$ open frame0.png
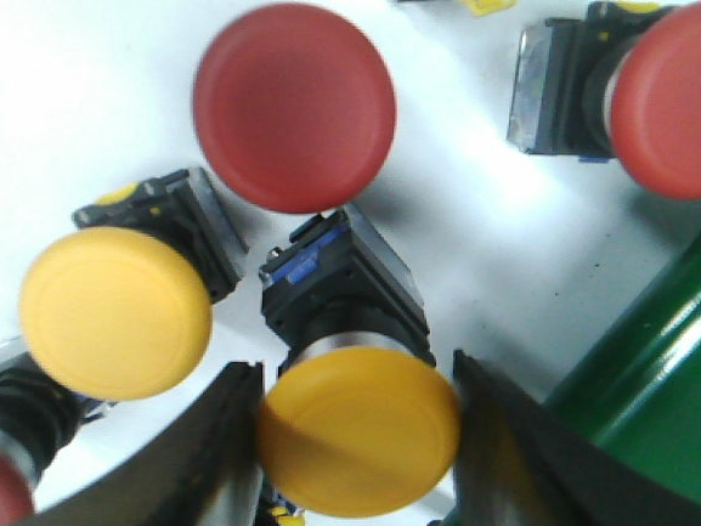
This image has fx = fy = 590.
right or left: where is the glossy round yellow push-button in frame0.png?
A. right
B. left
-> B
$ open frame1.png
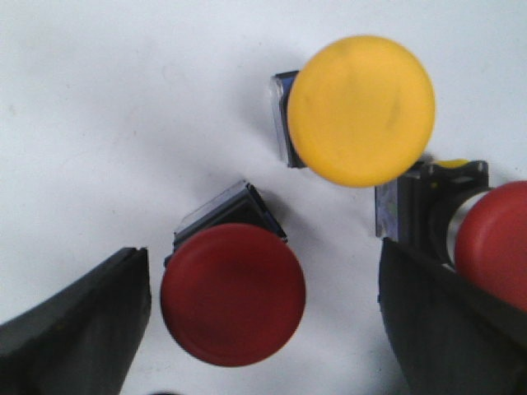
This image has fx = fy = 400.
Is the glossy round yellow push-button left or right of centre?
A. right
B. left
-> A
